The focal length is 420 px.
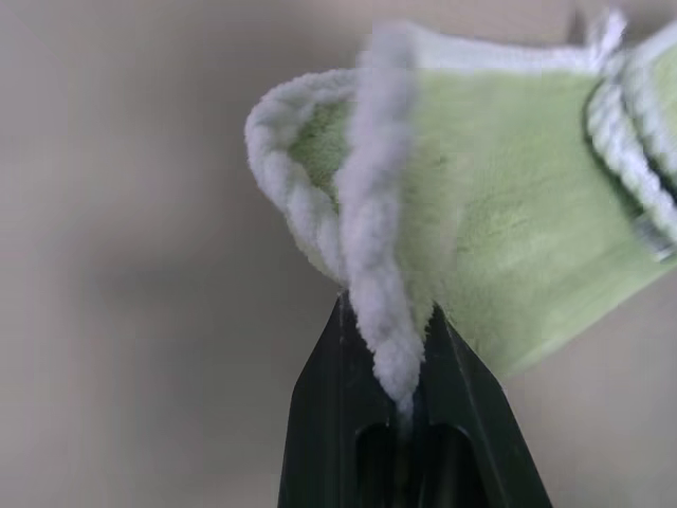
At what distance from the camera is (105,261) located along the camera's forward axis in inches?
4.38

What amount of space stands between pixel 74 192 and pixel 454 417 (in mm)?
107

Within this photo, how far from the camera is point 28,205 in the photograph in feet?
0.34

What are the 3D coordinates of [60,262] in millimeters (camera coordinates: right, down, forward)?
(-72, 2, 107)

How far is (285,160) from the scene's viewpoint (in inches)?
3.75

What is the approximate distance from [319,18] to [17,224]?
0.11 meters

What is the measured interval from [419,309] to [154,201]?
0.08 meters

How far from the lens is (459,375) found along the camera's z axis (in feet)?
0.21

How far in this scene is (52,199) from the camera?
0.350ft

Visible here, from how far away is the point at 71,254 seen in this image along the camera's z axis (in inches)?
4.25

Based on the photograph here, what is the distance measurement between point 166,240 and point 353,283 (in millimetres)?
71

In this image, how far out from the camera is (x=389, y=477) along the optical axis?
0.204 feet

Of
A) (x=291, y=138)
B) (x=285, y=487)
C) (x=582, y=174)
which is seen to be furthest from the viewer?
(x=582, y=174)

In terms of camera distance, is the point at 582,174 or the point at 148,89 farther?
the point at 582,174

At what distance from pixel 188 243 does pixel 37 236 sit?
3.7cm

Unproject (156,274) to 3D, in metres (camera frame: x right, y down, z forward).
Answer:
(-0.051, 0.005, 0.116)

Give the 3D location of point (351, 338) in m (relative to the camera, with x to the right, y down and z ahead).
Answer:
(0.002, 0.013, 0.067)

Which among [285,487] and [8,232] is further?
[8,232]

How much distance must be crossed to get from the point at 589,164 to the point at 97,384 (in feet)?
0.62

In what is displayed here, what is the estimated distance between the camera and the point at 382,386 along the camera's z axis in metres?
0.06

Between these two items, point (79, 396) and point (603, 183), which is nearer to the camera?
point (79, 396)

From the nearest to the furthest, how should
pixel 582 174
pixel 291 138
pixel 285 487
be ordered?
pixel 285 487
pixel 291 138
pixel 582 174

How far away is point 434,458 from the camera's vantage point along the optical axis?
60 mm
